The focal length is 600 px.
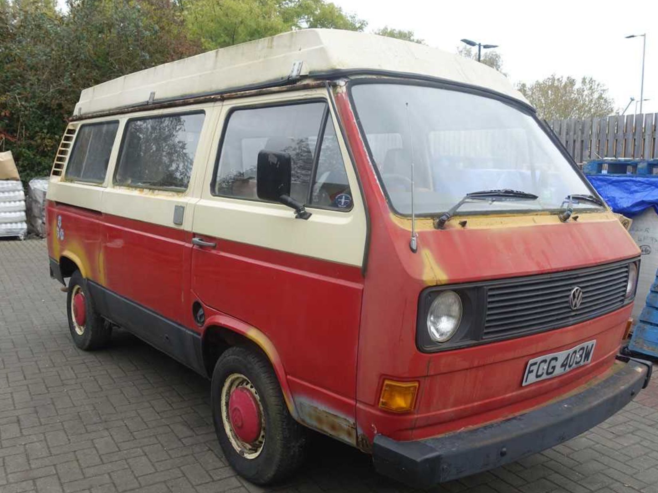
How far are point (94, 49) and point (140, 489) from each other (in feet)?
46.9

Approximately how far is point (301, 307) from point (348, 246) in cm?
42

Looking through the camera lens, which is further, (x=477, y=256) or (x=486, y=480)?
(x=486, y=480)

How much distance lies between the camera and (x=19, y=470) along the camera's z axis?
3.56m

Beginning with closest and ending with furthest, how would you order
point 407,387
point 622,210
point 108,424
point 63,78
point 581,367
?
point 407,387, point 581,367, point 108,424, point 622,210, point 63,78

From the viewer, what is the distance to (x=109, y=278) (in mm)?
4976

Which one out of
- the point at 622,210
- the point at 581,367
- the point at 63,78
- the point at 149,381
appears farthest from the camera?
the point at 63,78

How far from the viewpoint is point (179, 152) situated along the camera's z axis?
412cm

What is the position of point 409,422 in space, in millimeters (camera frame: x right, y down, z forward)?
(344, 749, 2547)

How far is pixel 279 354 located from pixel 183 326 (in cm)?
109

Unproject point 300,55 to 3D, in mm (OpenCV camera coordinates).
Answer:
(-148, -987, 3114)

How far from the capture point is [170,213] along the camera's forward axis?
156 inches

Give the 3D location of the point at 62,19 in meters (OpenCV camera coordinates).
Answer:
(-6.89, -5.86, 15.62)

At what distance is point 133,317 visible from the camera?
15.2 feet

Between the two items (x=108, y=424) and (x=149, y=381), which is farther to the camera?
(x=149, y=381)

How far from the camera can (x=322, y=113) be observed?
2986 millimetres

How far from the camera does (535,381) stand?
2.93m

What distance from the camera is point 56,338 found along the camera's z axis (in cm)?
624

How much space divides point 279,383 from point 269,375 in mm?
117

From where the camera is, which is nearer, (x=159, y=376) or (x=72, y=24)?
(x=159, y=376)

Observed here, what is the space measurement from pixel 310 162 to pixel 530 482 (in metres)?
2.30

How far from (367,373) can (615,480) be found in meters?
2.07

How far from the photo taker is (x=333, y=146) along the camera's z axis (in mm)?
2913
